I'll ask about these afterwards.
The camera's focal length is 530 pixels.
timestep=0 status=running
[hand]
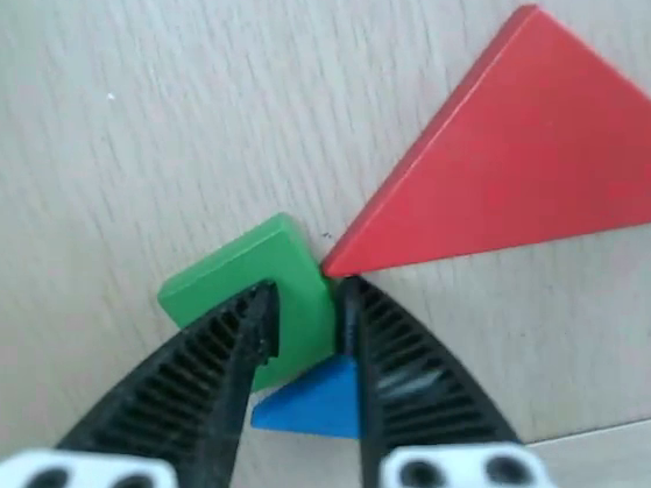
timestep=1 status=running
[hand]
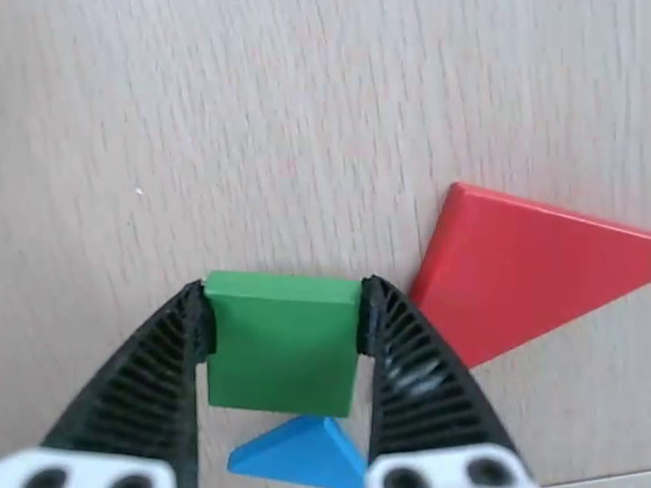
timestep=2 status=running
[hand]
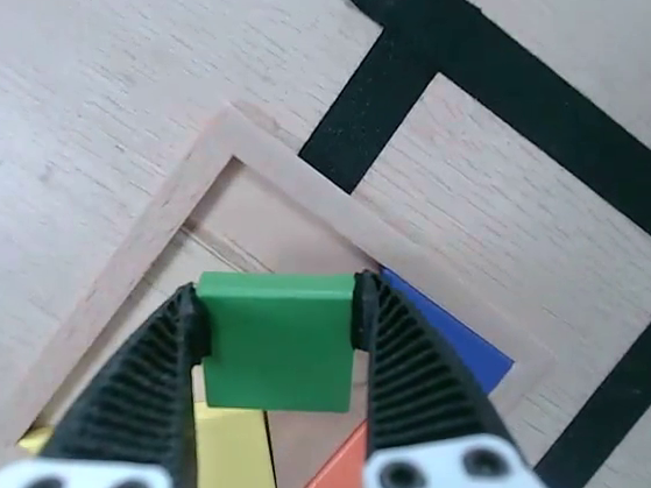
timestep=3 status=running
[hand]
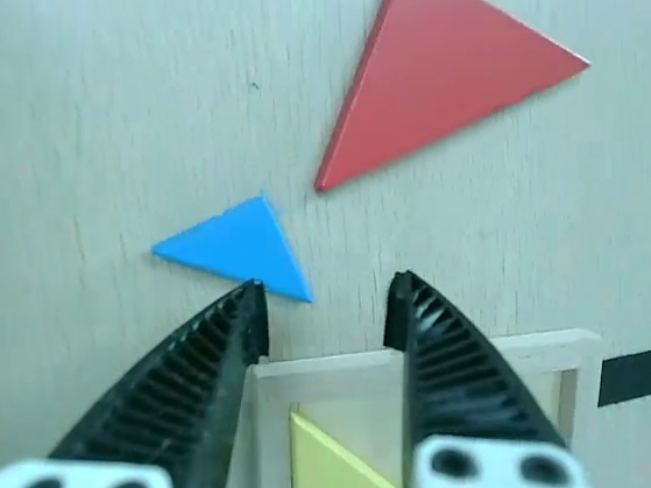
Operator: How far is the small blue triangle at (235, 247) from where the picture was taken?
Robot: 148 mm
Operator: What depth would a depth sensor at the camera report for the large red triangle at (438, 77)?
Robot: 159 mm
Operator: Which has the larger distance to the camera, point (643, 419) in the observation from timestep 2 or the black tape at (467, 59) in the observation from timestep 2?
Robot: point (643, 419) in the observation from timestep 2
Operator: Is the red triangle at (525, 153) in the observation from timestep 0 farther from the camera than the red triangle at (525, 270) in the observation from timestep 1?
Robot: no
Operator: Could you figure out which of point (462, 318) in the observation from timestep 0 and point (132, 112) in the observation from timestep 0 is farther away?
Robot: point (462, 318) in the observation from timestep 0
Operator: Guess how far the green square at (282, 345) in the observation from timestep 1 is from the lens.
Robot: 129 mm
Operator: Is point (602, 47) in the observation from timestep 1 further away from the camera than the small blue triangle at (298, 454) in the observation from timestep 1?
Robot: no
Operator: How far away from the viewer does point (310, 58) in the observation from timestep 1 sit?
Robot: 127 mm
